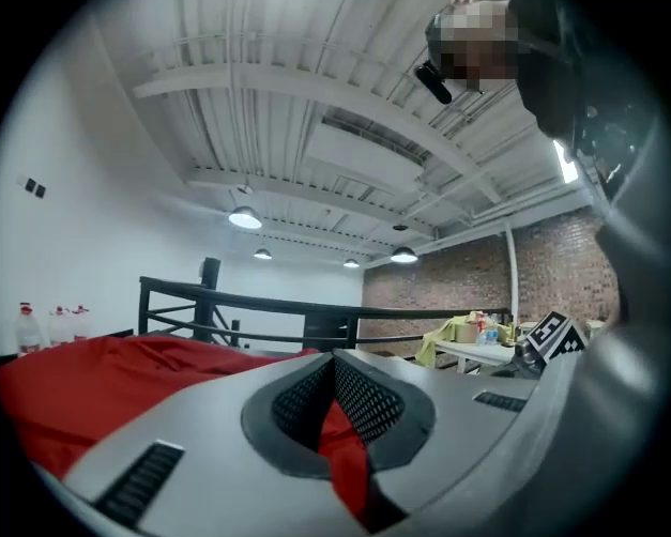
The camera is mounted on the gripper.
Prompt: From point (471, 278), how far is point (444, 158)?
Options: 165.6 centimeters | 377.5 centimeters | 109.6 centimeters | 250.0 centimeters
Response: 250.0 centimeters

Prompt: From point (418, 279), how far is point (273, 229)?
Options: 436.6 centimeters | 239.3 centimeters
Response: 436.6 centimeters

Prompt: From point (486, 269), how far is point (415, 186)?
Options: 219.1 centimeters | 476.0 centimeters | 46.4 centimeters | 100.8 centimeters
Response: 219.1 centimeters

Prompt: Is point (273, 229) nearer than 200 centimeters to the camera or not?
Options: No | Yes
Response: No

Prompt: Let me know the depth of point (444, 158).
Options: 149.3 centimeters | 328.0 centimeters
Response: 149.3 centimeters

